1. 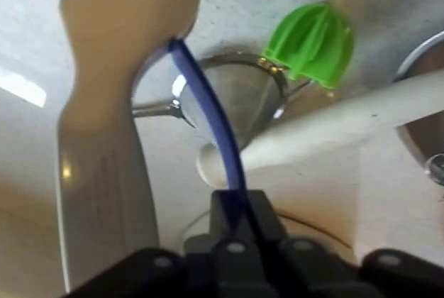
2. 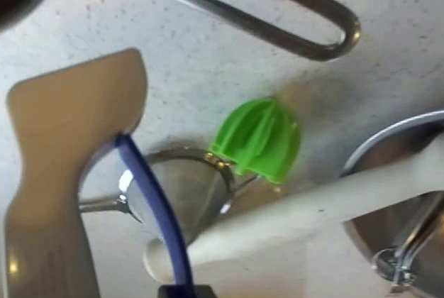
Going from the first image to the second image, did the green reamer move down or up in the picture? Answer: down
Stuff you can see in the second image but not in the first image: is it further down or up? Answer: up
